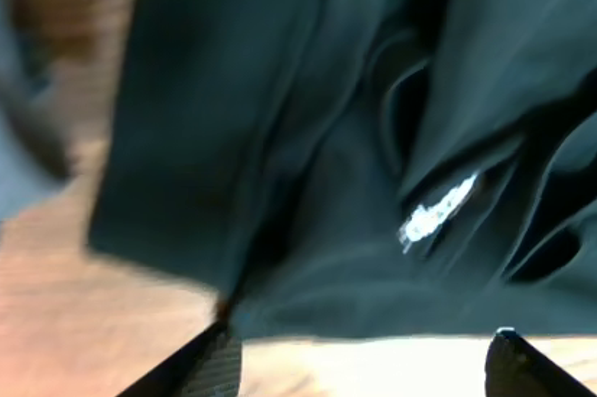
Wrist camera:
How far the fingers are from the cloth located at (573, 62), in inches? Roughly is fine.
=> About 6 inches.
